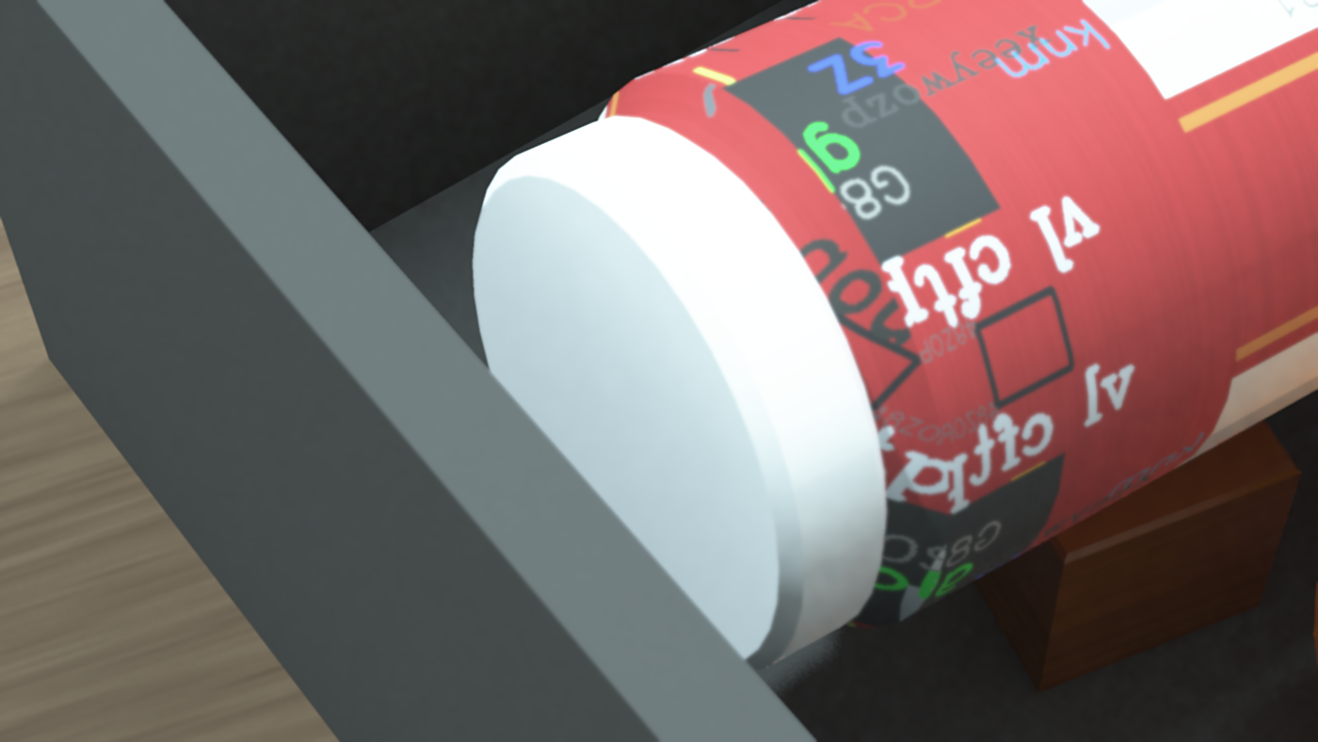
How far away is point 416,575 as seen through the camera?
29.3 cm

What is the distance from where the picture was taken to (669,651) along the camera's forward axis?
25.2cm

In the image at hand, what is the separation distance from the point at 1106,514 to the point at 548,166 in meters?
0.102

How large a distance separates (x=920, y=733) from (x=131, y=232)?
0.134 meters

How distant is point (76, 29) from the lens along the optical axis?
301 mm

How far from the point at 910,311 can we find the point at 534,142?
17.1 centimetres

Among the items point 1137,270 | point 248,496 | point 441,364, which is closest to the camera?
point 441,364

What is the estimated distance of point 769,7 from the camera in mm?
463

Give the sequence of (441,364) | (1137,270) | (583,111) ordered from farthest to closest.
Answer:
(583,111) → (1137,270) → (441,364)

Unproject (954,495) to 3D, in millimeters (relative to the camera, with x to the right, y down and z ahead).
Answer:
(32, 14, 292)

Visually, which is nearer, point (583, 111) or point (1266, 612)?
point (1266, 612)

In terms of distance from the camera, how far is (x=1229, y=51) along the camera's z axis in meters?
0.308

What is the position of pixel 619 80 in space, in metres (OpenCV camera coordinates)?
(-0.007, -0.049, 0.450)

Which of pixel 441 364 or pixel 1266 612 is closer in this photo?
pixel 441 364

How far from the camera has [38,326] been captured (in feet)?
1.367

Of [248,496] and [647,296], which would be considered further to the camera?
[248,496]

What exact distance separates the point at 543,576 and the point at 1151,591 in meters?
0.139

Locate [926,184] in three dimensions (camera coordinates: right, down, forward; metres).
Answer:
(0.029, -0.020, 0.289)

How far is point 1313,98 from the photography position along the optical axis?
311 mm

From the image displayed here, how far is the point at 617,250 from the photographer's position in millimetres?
289

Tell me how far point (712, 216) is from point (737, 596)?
45 millimetres

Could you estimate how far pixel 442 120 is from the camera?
427 millimetres

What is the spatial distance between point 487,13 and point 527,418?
0.525ft
